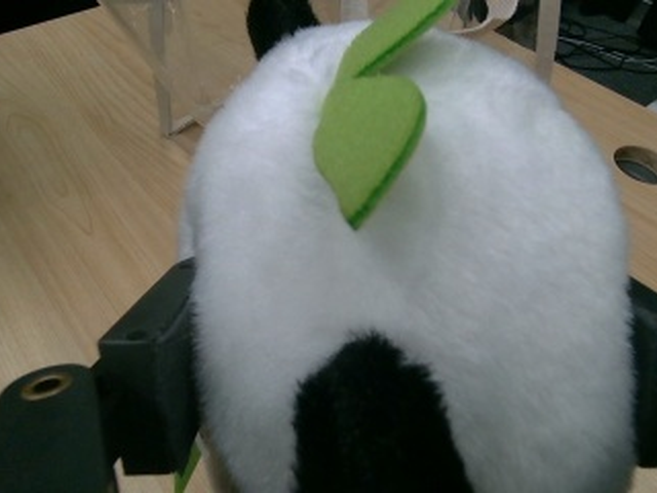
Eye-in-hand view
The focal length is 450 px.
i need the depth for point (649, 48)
67.9 inches.

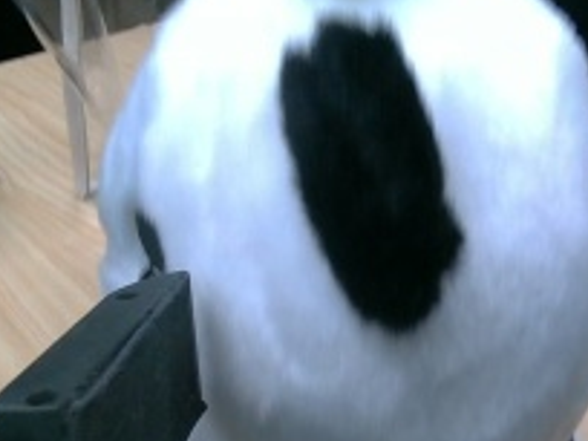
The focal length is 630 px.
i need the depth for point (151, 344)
3.1 inches.

